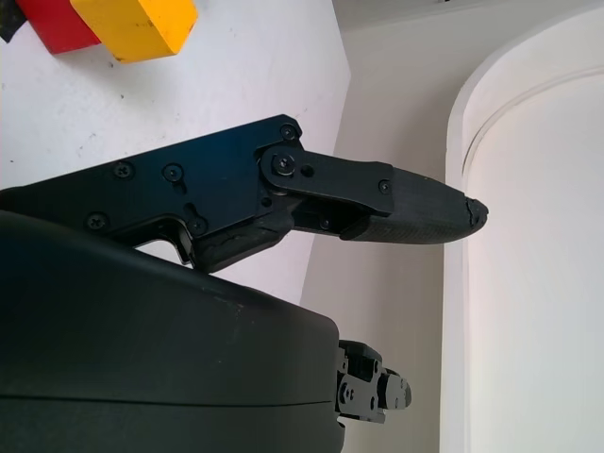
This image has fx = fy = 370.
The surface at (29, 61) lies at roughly 25 cm from the camera.
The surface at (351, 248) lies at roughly 105 cm from the camera.
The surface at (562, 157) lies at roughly 94 cm from the camera.
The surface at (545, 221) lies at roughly 89 cm from the camera.
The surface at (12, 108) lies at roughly 24 cm from the camera.
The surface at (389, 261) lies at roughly 100 cm from the camera.
